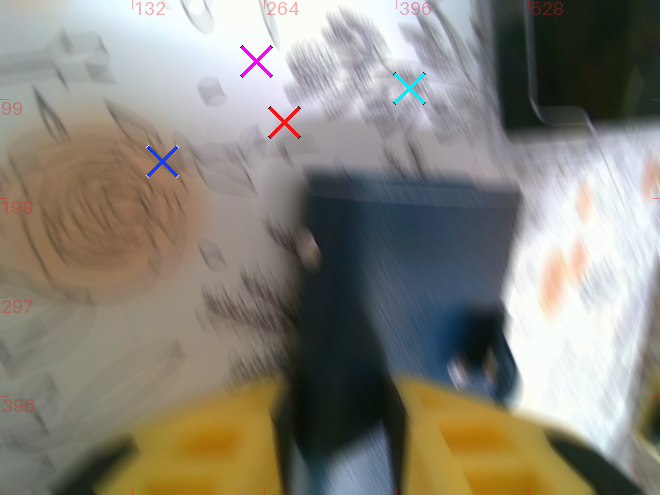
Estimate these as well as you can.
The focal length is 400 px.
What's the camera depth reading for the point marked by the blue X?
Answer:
6.8 cm
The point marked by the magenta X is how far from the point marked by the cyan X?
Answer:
4.9 cm
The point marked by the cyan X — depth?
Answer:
10.9 cm
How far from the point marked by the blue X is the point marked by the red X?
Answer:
2.7 cm
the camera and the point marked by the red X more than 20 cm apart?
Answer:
No
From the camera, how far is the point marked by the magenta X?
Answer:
7.7 cm
